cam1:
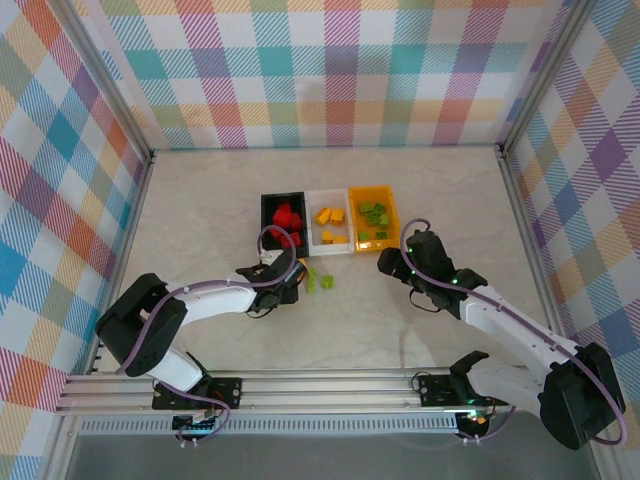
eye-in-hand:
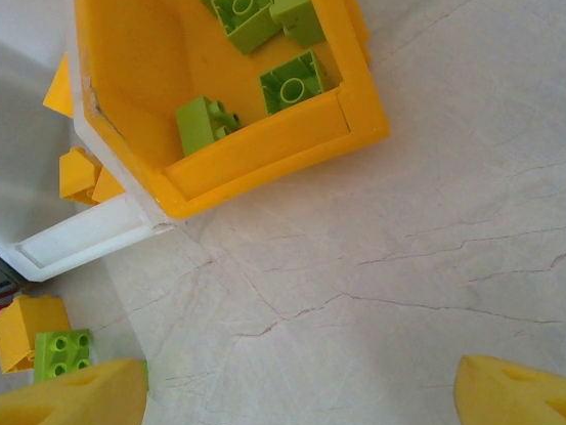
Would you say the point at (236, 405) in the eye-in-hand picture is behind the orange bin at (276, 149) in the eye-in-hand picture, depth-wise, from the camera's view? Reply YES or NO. YES.
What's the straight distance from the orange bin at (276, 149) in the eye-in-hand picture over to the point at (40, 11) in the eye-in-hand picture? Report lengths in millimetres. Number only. 206
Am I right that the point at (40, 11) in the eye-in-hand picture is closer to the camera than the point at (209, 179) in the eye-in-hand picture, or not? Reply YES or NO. NO.
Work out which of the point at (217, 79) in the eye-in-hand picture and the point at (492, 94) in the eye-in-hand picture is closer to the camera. point at (492, 94) in the eye-in-hand picture
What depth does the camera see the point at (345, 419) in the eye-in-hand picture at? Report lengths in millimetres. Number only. 186
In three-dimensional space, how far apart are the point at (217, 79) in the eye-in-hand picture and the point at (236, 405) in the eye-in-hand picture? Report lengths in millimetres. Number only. 192
